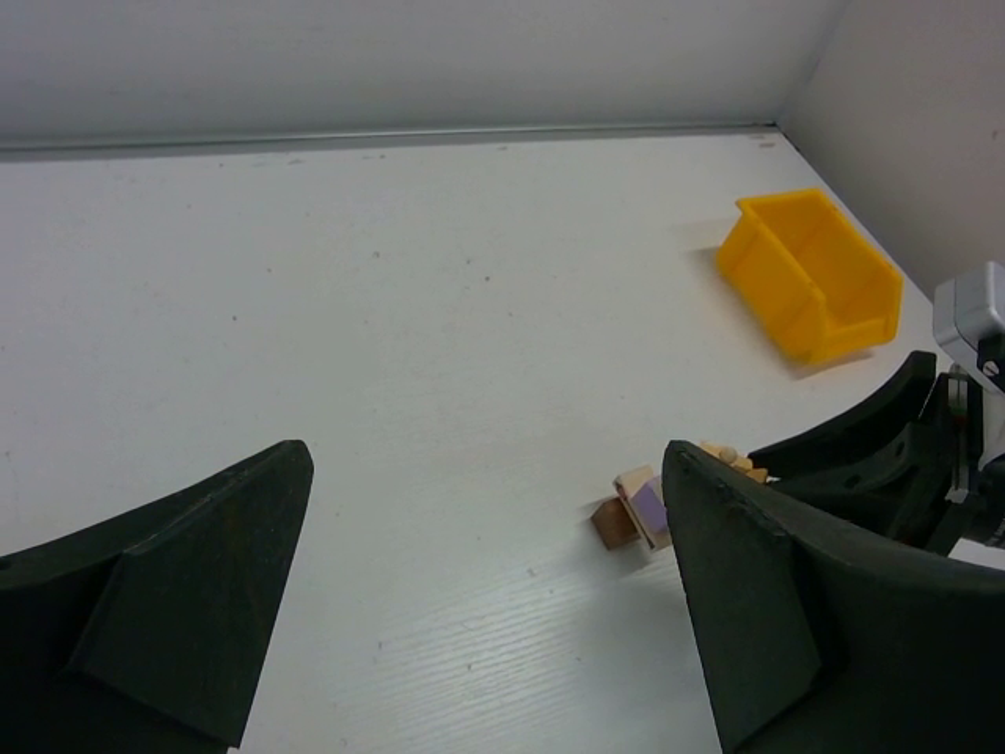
width (the yellow bin) (metres): 0.189
depth to the yellow bin (metres): 0.577
